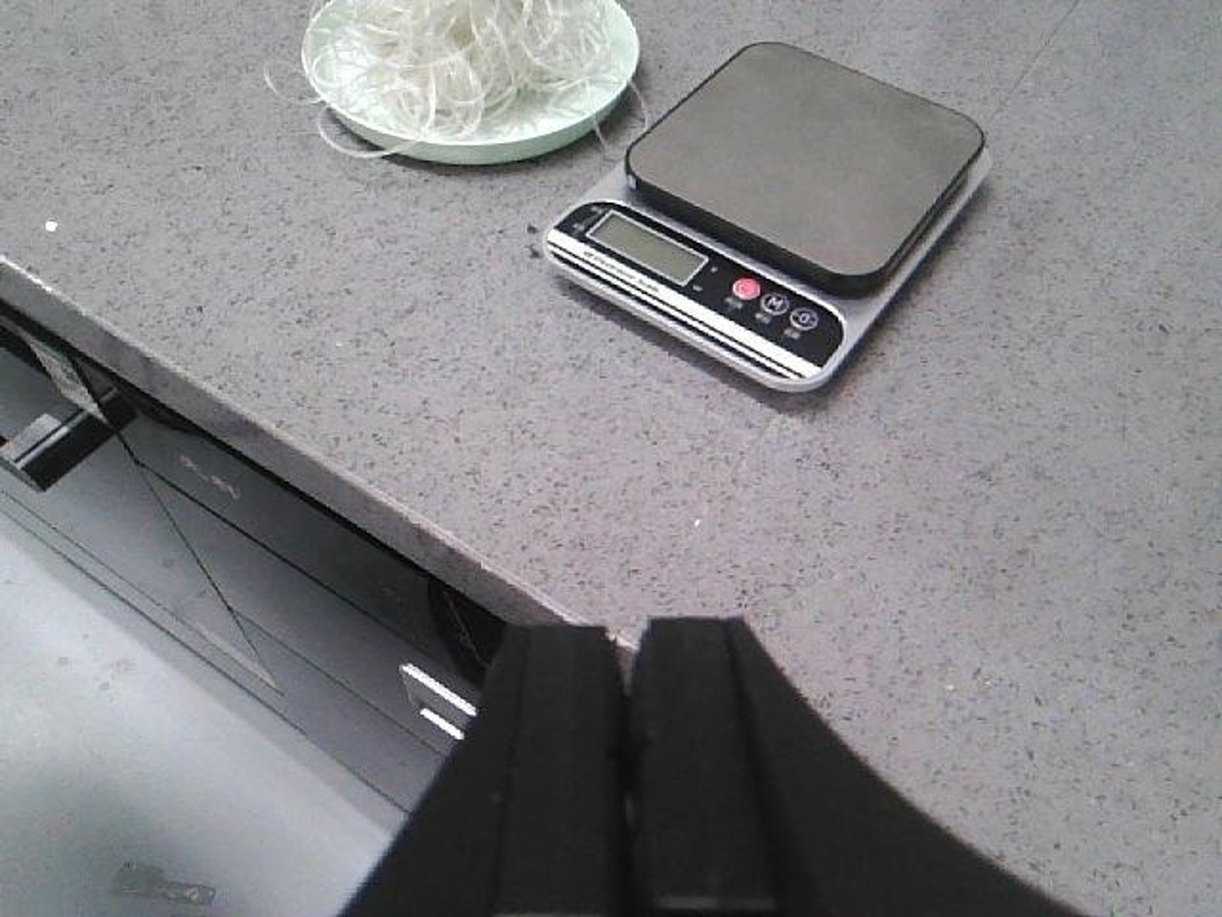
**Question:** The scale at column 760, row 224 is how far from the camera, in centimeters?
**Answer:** About 41.9 cm from the camera.

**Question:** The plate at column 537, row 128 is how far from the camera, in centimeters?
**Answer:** About 49.7 cm from the camera.

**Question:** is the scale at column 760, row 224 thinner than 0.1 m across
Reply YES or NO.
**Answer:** NO

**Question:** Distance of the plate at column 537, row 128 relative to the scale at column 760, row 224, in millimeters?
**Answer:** Looks like 147 mm.

